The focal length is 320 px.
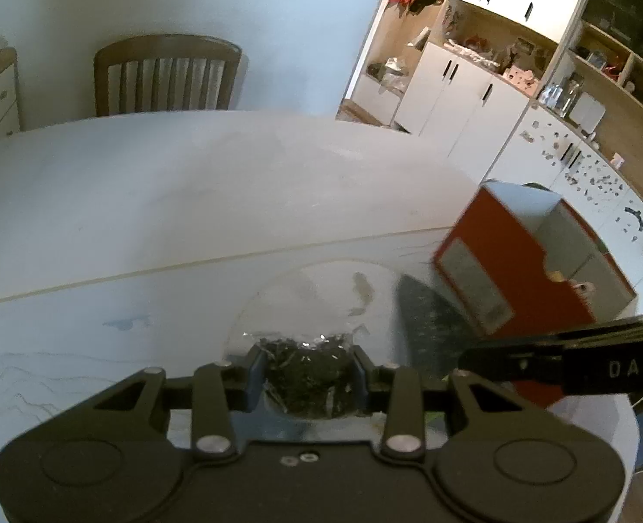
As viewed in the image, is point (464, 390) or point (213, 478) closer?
point (213, 478)

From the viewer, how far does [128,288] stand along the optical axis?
0.20 meters

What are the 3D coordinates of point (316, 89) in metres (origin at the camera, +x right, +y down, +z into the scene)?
(-0.014, -0.678, 1.149)

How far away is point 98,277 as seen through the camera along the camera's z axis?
0.648 ft

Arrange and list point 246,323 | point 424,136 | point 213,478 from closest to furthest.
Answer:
point 213,478, point 246,323, point 424,136

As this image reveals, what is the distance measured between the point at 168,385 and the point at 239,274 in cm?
15.7

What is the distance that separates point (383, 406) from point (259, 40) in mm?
1140

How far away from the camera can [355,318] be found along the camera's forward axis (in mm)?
252

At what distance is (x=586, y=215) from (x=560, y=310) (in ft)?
5.73

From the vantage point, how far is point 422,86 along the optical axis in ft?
6.89

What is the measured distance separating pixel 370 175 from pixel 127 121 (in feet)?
1.11

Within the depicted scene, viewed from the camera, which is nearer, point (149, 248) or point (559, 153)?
point (149, 248)

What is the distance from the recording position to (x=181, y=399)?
88mm

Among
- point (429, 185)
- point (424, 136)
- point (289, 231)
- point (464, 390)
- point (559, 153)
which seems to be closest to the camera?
point (464, 390)

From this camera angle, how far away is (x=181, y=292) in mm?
214

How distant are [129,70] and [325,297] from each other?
2.923 ft

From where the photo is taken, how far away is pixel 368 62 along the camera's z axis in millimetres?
2524

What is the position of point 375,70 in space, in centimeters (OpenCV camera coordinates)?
(48.6, -168.6, 248.7)

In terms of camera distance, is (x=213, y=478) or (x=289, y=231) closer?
(x=213, y=478)

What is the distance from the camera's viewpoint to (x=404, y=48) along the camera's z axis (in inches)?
88.71

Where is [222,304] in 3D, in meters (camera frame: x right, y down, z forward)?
(-0.069, 0.030, 0.219)

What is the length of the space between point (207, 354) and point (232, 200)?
0.16 m

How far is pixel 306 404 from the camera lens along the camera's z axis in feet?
0.41
